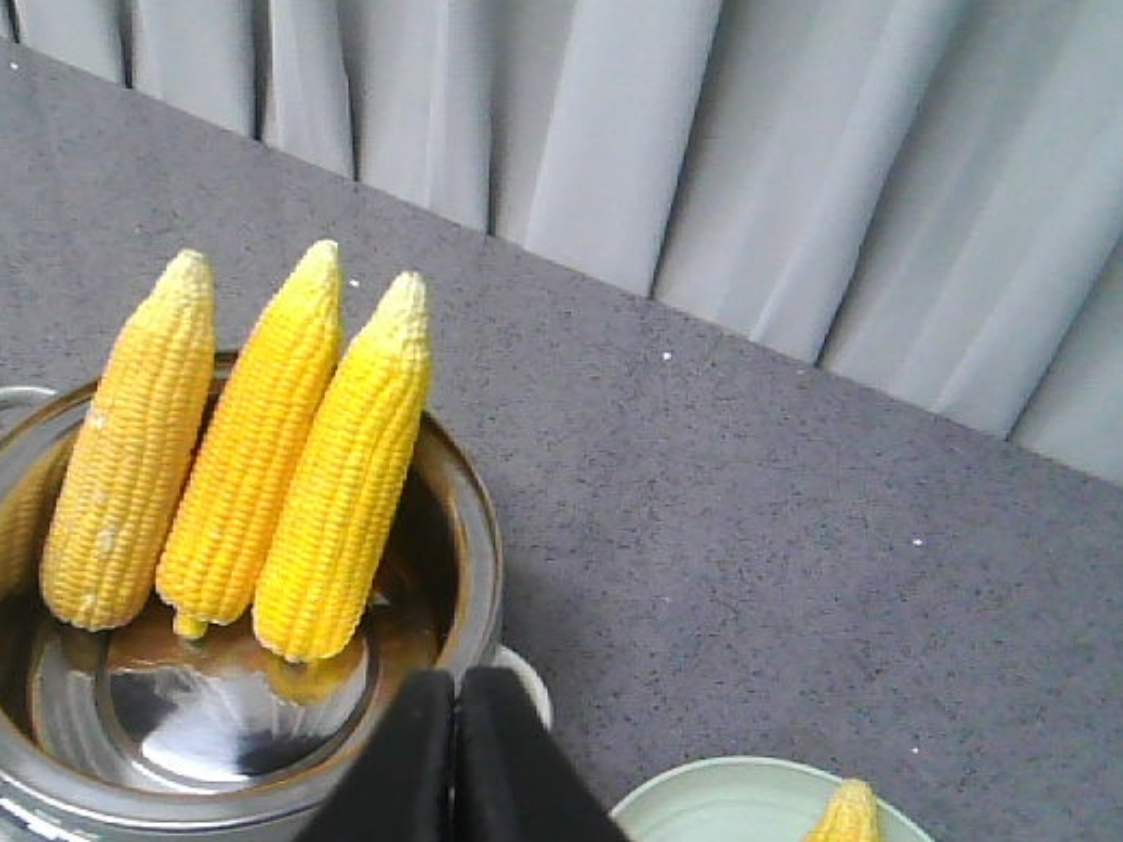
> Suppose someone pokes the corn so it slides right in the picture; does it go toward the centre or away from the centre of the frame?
Toward the centre.
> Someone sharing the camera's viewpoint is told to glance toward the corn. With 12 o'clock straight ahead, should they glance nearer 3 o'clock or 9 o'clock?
9 o'clock.
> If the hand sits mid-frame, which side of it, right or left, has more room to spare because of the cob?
Right.
